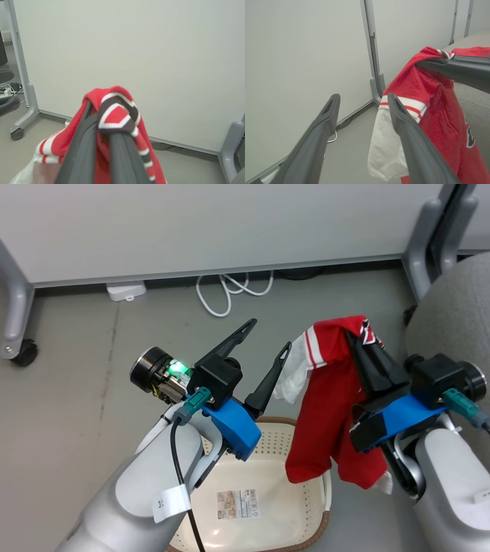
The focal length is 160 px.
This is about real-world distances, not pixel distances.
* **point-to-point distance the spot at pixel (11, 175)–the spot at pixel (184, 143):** 733 millimetres
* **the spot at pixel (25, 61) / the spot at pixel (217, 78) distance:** 839 millimetres
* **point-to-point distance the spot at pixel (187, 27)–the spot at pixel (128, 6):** 204 millimetres
